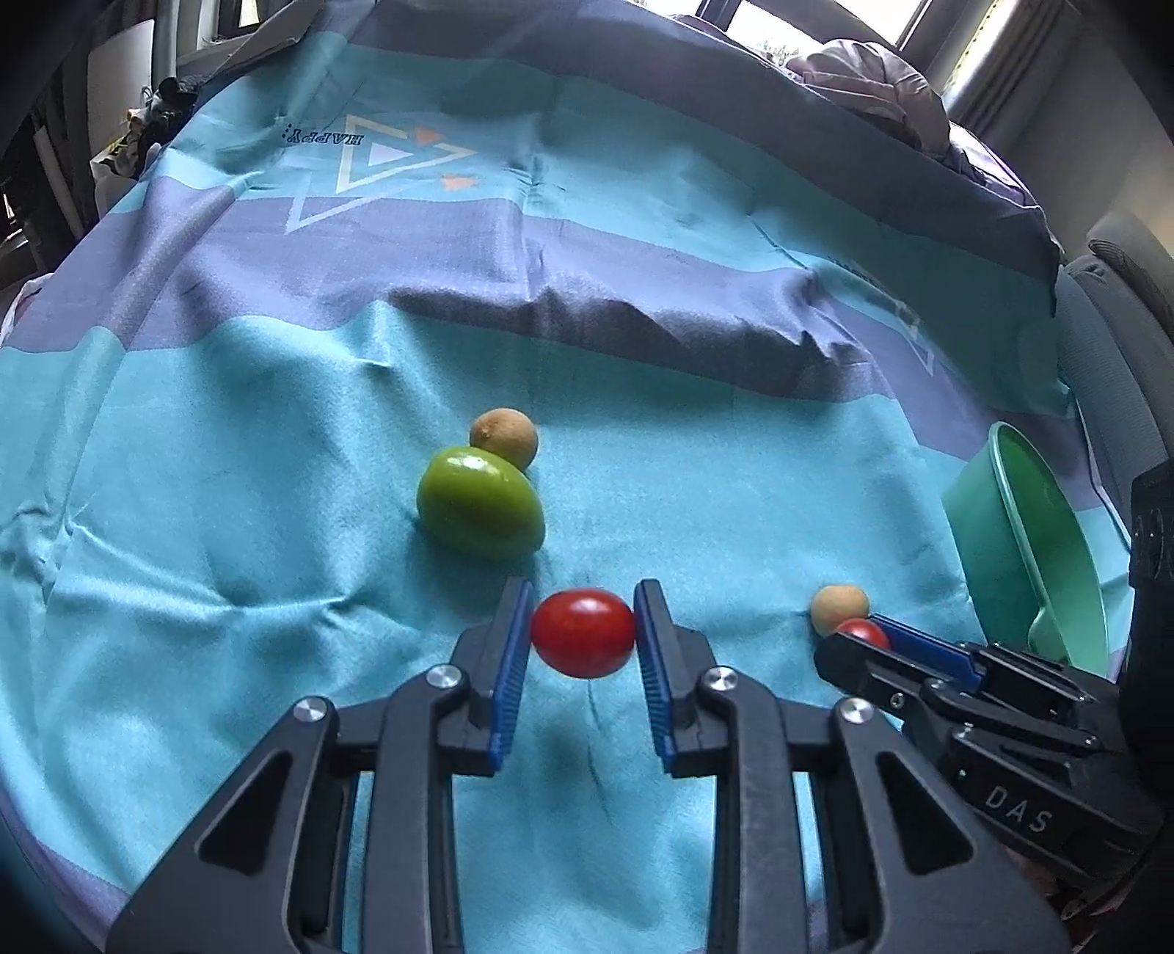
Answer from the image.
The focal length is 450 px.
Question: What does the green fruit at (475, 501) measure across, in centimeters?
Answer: roughly 4.2 centimeters

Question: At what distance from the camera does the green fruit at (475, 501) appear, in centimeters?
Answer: It's 13.4 centimeters away.

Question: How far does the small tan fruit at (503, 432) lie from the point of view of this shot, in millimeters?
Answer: Depth: 158 millimeters.

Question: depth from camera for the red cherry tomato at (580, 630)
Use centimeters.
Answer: Roughly 10.9 centimeters from the viewpoint.

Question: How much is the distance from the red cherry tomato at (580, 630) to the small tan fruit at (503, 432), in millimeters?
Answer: ~79 millimeters

